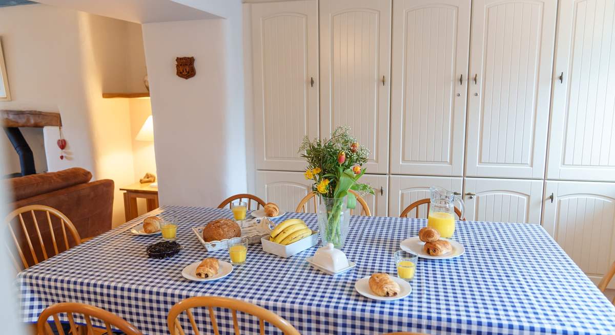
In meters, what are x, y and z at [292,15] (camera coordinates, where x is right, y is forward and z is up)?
(-0.11, 2.95, 1.06)

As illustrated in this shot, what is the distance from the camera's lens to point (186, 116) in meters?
3.01

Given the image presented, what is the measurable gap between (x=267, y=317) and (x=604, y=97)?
2549mm

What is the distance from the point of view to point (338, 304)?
1271mm

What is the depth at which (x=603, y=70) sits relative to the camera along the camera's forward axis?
2.55 metres

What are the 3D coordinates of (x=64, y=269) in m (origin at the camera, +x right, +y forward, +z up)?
(-0.88, 1.54, -0.37)

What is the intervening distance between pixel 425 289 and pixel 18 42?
16.2ft

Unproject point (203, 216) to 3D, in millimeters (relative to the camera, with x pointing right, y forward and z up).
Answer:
(-536, 2188, -252)

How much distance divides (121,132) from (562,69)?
3.90m

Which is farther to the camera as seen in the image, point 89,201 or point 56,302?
point 89,201

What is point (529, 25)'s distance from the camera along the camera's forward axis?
2611mm

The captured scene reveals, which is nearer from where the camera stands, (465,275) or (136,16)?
(465,275)

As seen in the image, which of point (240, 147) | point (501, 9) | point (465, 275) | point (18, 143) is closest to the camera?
point (465, 275)

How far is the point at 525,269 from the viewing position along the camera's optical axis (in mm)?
1503

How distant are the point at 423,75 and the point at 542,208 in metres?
1.17

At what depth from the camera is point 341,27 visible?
9.49 feet

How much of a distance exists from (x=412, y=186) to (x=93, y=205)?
2188 mm

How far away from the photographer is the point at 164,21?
2889 millimetres

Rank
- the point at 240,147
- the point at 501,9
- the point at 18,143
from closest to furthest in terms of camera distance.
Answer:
the point at 501,9 < the point at 240,147 < the point at 18,143

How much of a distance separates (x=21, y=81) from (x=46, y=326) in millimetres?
4259

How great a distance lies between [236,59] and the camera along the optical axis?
2982 millimetres

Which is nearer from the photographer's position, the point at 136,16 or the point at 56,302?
the point at 56,302

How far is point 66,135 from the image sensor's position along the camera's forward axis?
4352 millimetres
